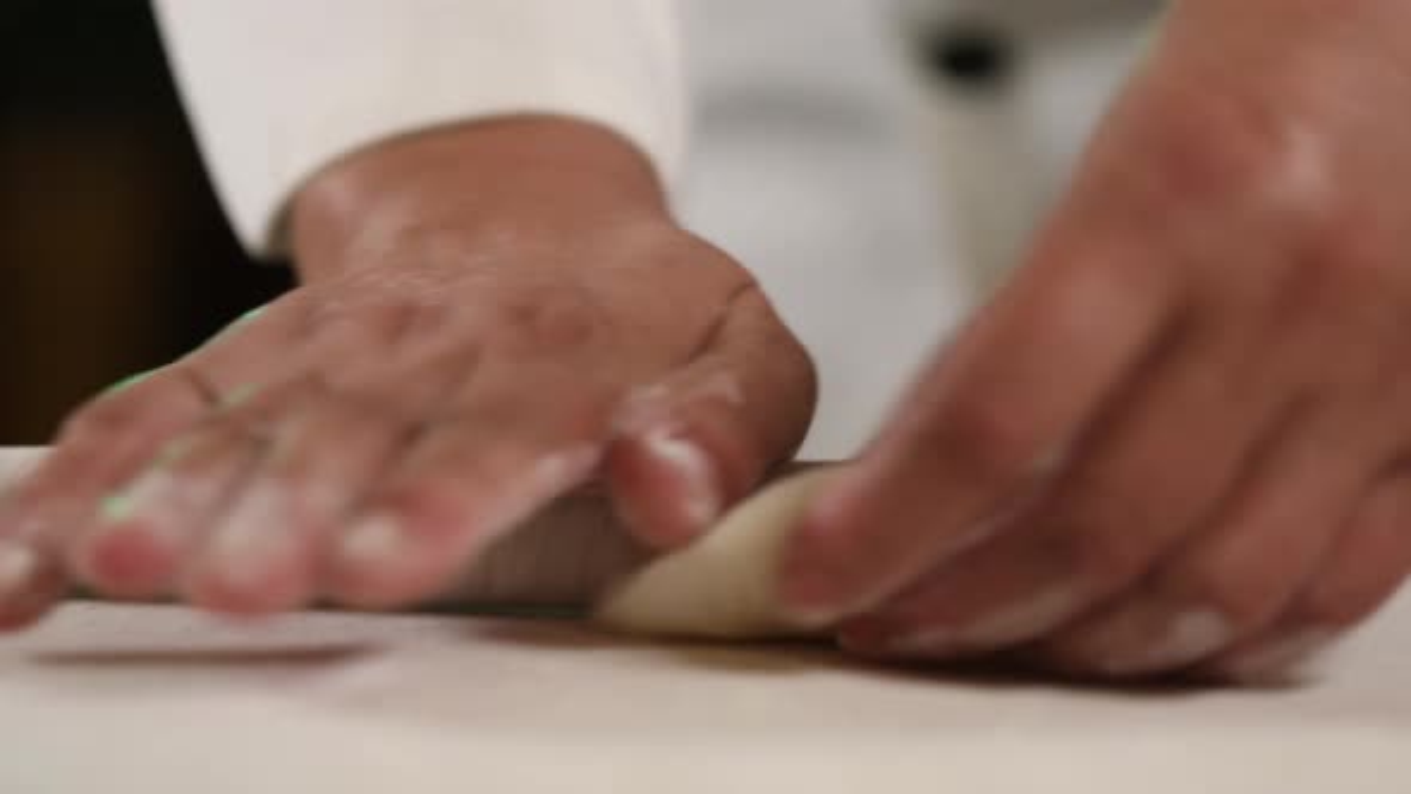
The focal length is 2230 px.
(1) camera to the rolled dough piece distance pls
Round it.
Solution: 37 centimeters
